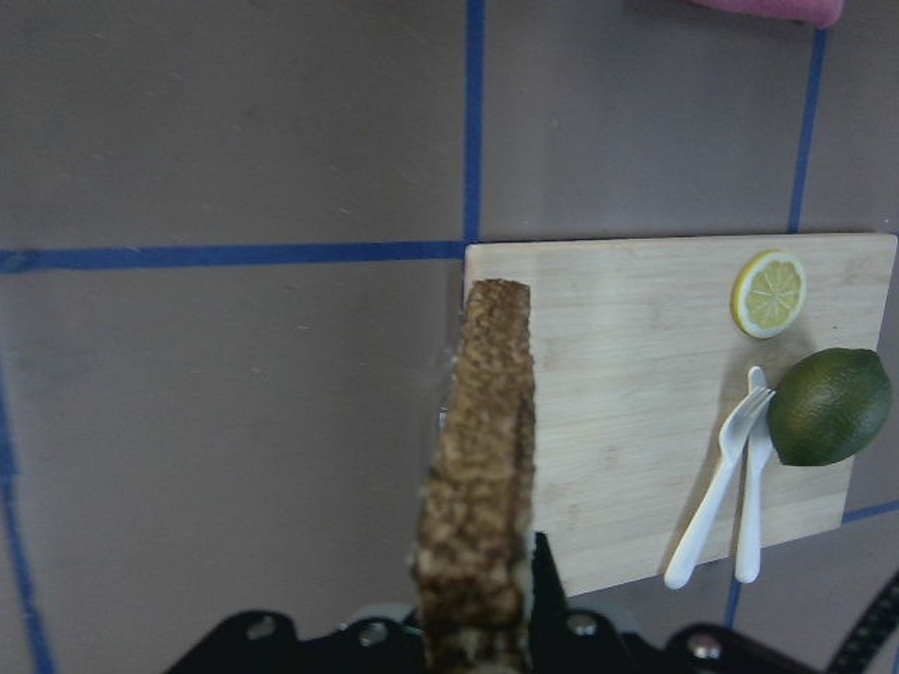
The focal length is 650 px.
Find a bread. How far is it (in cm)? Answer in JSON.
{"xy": [472, 553], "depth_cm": 10.1}
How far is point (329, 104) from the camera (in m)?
0.32
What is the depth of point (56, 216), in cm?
28.7
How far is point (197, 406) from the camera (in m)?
0.33
